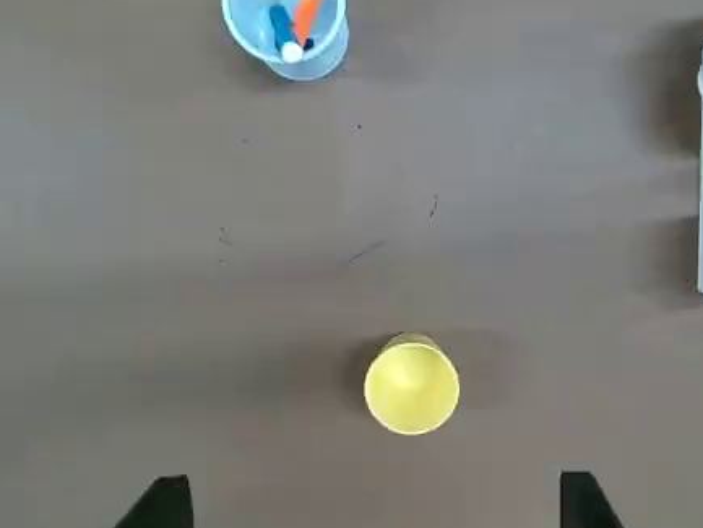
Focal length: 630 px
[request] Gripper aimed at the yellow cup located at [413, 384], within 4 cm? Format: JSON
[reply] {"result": false}
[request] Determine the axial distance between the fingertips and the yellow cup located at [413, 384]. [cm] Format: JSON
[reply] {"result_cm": 37.0}
